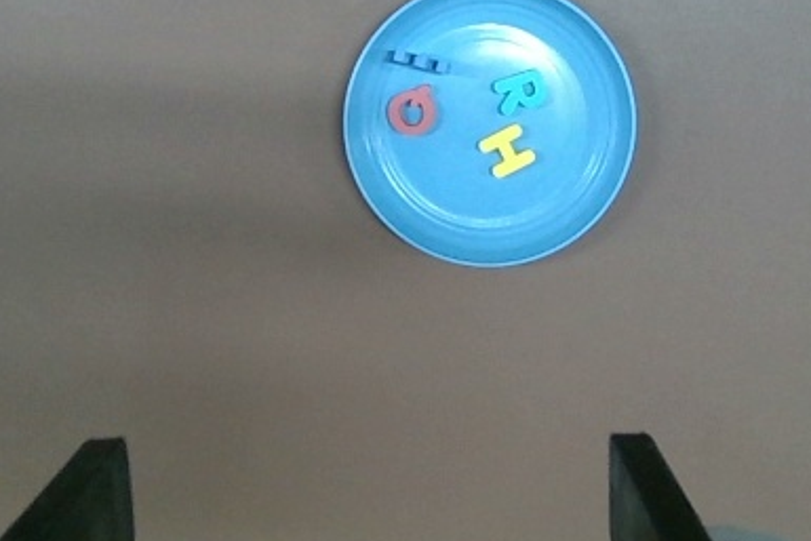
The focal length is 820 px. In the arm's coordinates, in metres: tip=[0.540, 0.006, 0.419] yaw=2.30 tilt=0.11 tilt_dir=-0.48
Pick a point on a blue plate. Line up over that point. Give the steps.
Blue plate: pixel (489, 116)
Where the gripper would land: (464, 144)
Offset right in the picture ≈ 0.017 m
Offset up in the picture ≈ 0.019 m
Picture right, in the arm's axes = (cos(yaw), sin(yaw)) = (cos(2.30), sin(2.30)) = (-0.666, 0.746)
Picture up, in the arm's axes = (-sin(yaw), cos(yaw)) = (-0.746, -0.666)
Move = offset right × picture right + offset up × picture up = 0.017 × (-0.666, 0.746) + 0.019 × (-0.746, -0.666) = (-0.025, 0.000) m
Target = tip + move = (0.540, 0.006) + (-0.025, 0.000) = (0.515, 0.006) m
Length of the move = √((-0.025)² + 0.000²) = 0.025 m
Lined up already (within 0.02 m)? 0.025 ≥ 0.02, so no
